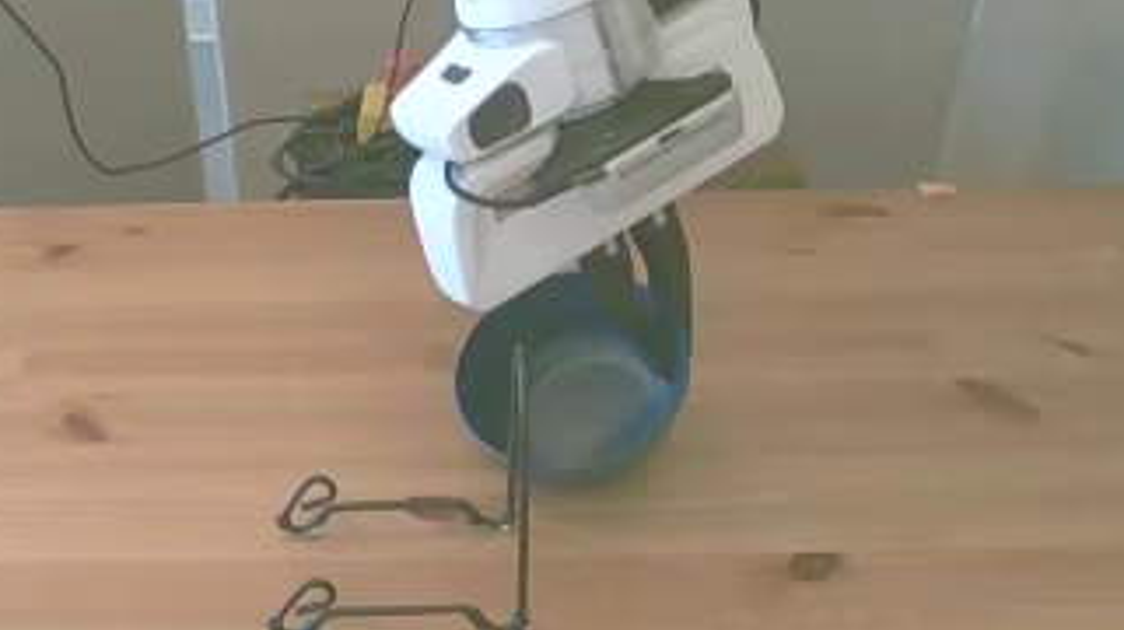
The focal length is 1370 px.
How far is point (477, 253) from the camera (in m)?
0.648
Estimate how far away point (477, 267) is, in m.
0.650
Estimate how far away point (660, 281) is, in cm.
70.6
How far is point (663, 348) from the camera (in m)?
0.720
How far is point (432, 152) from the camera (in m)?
0.624
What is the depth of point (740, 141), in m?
0.691
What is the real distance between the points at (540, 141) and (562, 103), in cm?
2.2
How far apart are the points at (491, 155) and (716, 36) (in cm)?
13.4
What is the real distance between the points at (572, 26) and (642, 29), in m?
0.039
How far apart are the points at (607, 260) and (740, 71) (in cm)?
11.3
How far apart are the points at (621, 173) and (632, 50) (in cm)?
7.0
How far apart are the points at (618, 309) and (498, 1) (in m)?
0.188
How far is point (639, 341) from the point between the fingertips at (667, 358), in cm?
2.6
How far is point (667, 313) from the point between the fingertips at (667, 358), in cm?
3.4
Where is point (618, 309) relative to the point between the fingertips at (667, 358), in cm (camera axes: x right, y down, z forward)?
-3.0, -2.6, -2.2
